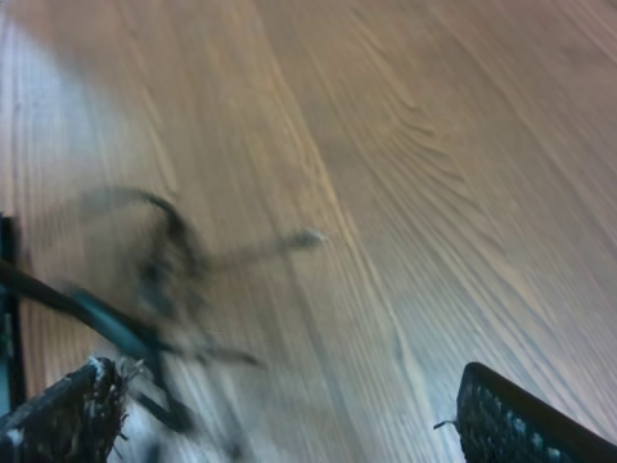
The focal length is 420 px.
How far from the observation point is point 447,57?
1.596 ft

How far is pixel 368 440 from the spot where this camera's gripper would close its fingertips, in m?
0.303

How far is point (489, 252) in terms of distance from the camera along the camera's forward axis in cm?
40.1

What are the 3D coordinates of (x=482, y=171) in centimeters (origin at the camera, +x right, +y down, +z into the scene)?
(17.8, -6.1, 43.1)

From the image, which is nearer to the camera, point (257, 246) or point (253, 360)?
point (253, 360)

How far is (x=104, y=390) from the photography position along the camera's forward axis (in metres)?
0.082

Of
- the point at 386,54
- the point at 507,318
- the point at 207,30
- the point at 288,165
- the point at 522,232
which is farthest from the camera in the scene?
the point at 207,30

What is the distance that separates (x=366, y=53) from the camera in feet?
1.652

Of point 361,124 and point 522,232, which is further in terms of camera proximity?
point 361,124

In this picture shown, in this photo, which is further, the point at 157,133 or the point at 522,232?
the point at 157,133

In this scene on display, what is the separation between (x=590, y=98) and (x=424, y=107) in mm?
170

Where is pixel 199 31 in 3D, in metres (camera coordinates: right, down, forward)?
(-0.147, -0.269, 0.553)

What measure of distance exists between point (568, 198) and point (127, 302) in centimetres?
45.4

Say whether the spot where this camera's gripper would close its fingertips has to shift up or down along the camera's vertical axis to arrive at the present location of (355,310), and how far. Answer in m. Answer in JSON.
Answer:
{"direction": "down", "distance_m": 0.040}

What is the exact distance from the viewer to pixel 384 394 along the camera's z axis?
368mm

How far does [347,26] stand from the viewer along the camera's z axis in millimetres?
522

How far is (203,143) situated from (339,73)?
7.16 inches

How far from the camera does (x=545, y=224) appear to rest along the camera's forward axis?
404mm

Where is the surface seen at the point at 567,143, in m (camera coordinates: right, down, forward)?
(0.264, -0.090, 0.431)

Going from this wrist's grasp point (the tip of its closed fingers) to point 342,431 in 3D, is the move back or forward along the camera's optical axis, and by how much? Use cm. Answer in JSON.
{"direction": "forward", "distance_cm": 26.6}

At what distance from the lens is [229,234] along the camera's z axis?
441 mm

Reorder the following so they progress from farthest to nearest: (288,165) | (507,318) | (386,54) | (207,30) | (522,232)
(207,30) → (386,54) → (288,165) → (522,232) → (507,318)

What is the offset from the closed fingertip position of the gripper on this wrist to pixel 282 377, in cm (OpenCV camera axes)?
(-2.1, 10.0, 28.8)

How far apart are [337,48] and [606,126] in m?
0.305

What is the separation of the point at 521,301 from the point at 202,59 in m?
0.462

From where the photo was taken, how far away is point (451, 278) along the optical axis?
396 millimetres

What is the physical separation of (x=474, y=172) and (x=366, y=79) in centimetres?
16.7
